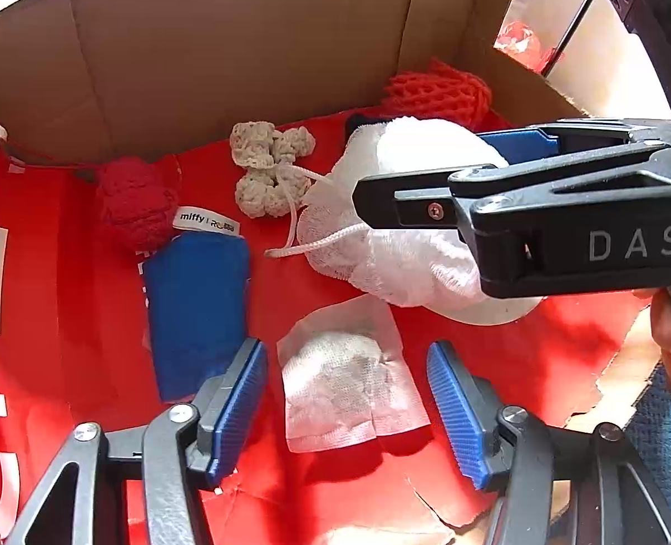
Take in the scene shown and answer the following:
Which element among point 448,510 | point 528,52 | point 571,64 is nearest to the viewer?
point 448,510

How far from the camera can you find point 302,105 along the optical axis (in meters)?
0.221

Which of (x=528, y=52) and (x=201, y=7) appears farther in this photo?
(x=528, y=52)

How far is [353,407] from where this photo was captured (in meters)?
0.121

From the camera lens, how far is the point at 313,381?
0.404 feet

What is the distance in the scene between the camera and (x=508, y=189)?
6.7 centimetres

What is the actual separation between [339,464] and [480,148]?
0.452 ft

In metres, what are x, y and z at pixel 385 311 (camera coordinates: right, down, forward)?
(0.022, 0.017, 0.148)

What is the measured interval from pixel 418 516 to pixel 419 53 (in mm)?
289

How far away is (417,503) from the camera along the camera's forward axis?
0.109 meters

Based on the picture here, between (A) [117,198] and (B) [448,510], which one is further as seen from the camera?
(A) [117,198]

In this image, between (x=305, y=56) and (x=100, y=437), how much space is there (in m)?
0.221

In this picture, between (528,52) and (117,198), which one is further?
(528,52)

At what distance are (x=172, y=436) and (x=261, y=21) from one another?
200 millimetres

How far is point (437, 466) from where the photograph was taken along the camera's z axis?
0.119 meters

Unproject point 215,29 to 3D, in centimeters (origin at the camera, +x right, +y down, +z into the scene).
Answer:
(-6.7, -13.2, 14.5)

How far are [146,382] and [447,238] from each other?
13.3cm

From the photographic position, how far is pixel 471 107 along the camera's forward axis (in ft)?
0.670

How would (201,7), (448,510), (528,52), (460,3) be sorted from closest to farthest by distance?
1. (448,510)
2. (201,7)
3. (460,3)
4. (528,52)

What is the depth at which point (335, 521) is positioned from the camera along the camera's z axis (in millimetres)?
105

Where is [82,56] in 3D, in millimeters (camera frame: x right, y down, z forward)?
(-134, -110, 115)

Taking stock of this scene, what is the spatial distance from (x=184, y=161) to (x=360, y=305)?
145 millimetres

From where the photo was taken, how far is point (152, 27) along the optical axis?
126mm
